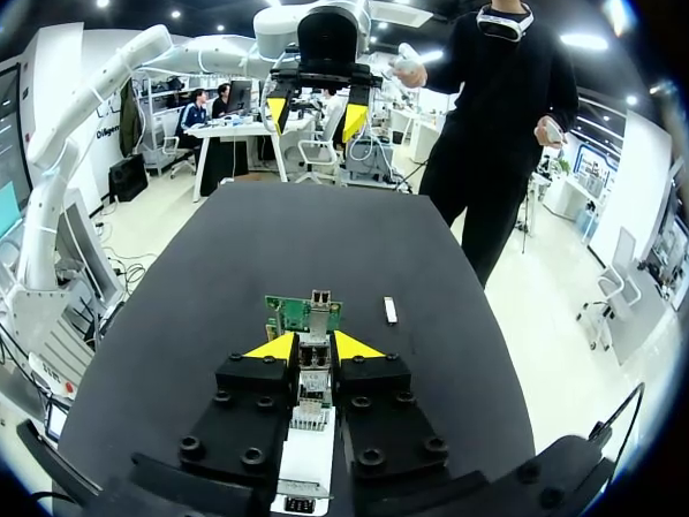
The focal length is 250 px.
The surface at <519, 218> sits 8 feet from the camera.
The camera is separated from the surface at <481, 111> by 2 feet.
The additional distance from the camera to the surface at <270, 160>, beyond the surface at <252, 288>, is 8 feet.
The surface at <244, 161> sits deeper in the scene than the surface at <527, 296>, by 2 feet.
